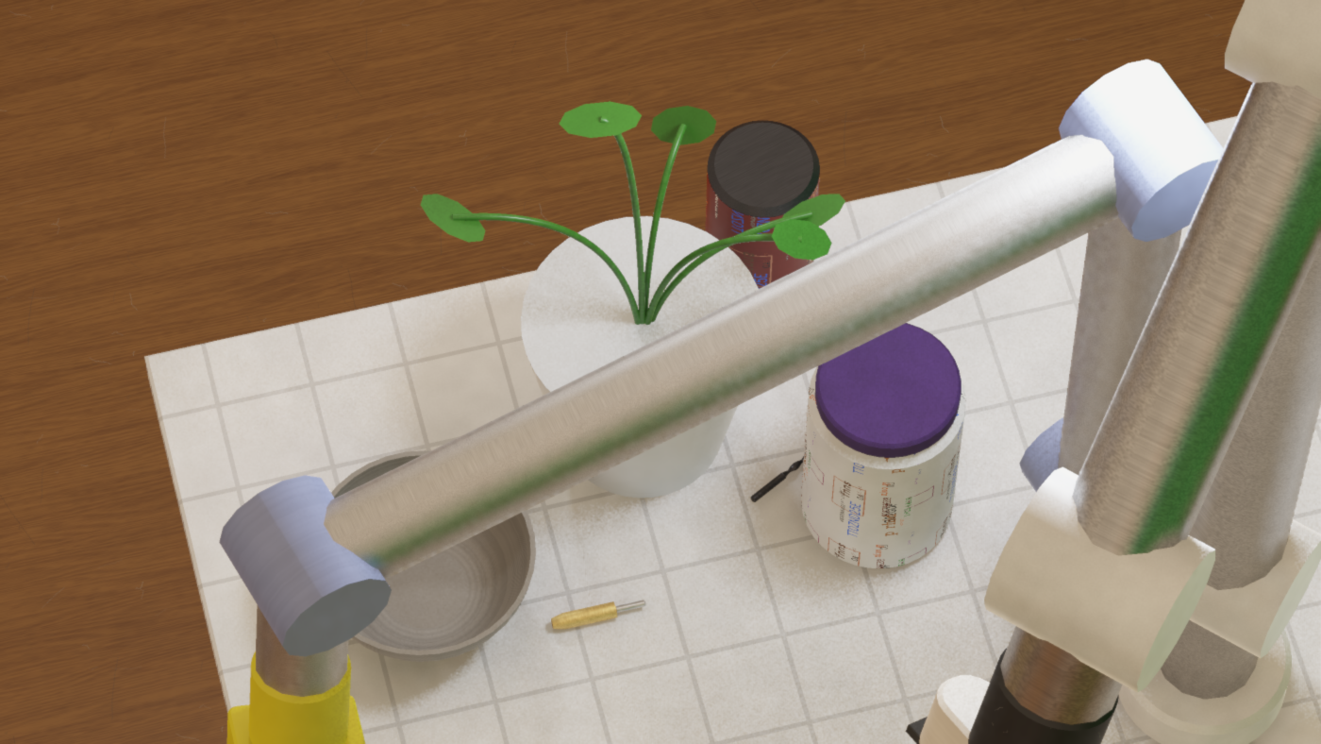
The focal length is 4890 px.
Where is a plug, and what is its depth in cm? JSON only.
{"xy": [592, 615], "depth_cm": 284.2}
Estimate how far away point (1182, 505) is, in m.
2.25
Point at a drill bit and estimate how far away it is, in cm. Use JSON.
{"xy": [776, 481], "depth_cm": 289.0}
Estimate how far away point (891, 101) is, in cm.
404.3
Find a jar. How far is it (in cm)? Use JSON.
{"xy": [883, 448], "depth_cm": 273.8}
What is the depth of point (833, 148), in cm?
402.1
